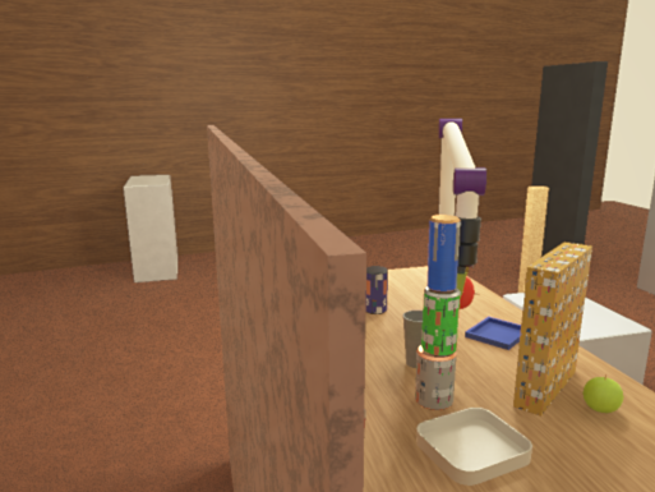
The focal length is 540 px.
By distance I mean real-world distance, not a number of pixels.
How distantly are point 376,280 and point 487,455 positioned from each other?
637mm

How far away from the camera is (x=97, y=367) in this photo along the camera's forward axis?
2615 mm

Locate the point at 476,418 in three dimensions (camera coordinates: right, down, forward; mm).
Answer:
(275, 317, 988)

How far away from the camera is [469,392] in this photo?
1.08 m

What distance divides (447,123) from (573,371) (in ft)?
2.31

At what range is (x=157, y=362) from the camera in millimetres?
2660

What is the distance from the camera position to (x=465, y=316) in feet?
4.82

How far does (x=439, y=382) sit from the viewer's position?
3.293 ft

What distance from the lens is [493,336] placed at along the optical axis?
4.375 feet

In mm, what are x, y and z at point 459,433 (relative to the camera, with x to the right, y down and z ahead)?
(232, 330, 946)

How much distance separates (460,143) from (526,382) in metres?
0.56

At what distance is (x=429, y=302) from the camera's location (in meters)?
0.98

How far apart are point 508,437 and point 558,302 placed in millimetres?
253

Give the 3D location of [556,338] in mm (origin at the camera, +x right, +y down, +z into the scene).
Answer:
(419, 169, 988)

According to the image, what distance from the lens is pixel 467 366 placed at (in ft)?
3.92

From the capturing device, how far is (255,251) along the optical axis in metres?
0.59
